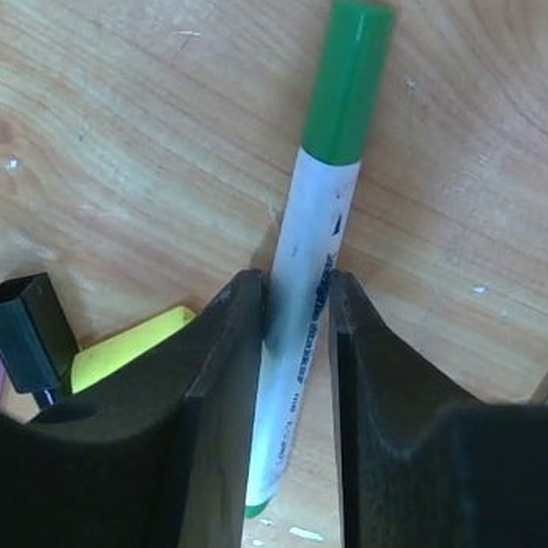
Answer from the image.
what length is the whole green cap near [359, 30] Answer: 3.1 centimeters
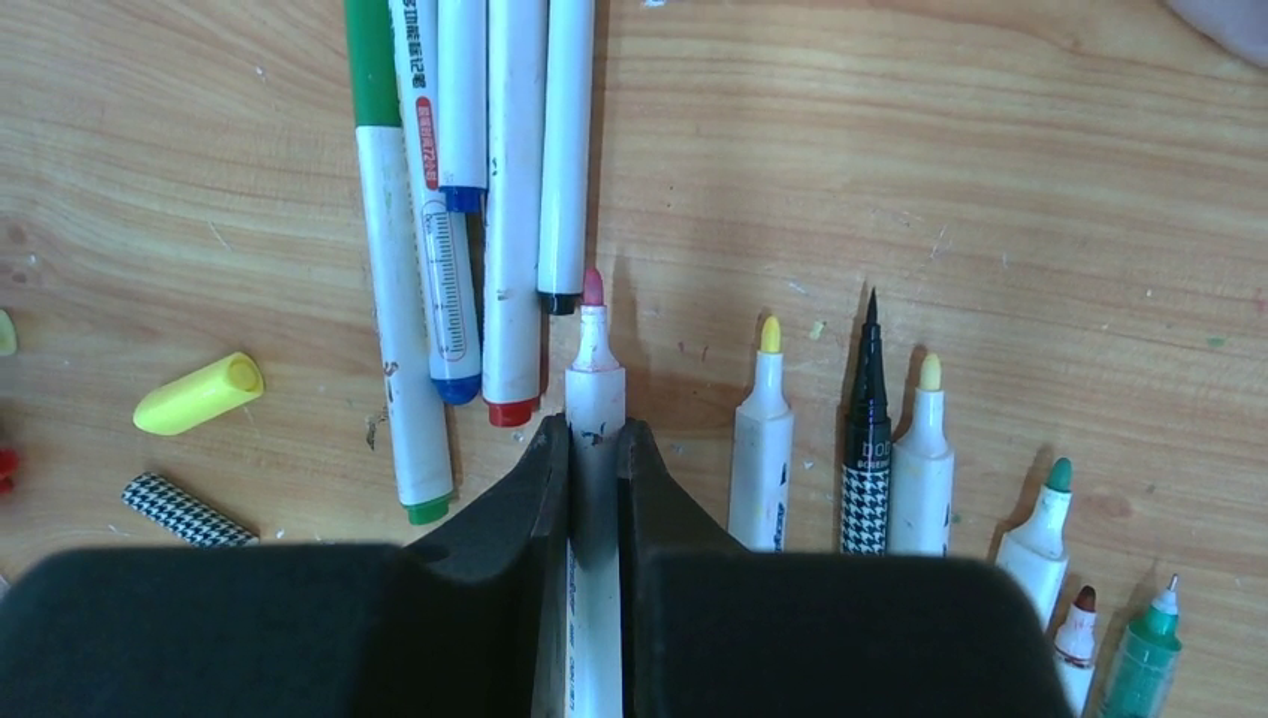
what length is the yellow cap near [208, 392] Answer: 3.4 centimeters
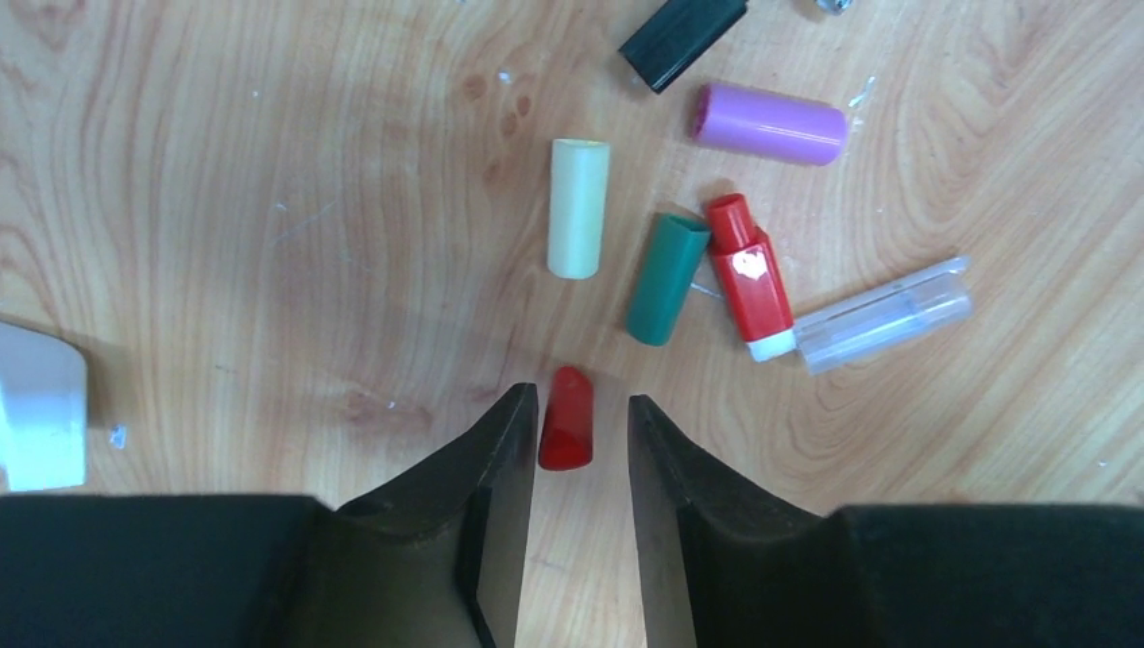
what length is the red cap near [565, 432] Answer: 2.7 centimeters
